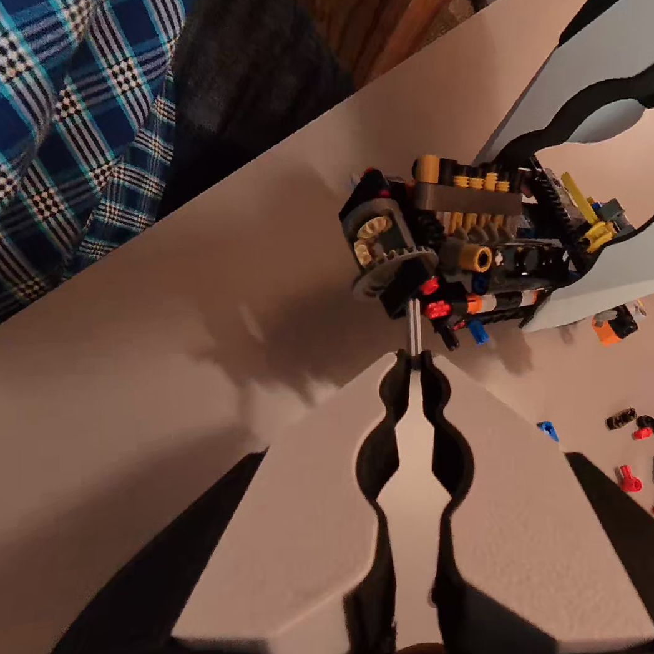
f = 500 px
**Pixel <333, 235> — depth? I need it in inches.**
About 9.3in.

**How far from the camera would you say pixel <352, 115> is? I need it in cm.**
About 26.3cm.

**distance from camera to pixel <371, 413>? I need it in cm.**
About 10.3cm.

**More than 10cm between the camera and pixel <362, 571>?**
No.

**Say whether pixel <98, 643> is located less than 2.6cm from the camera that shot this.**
No.

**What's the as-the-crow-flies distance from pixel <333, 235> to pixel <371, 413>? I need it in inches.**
About 5.7in.

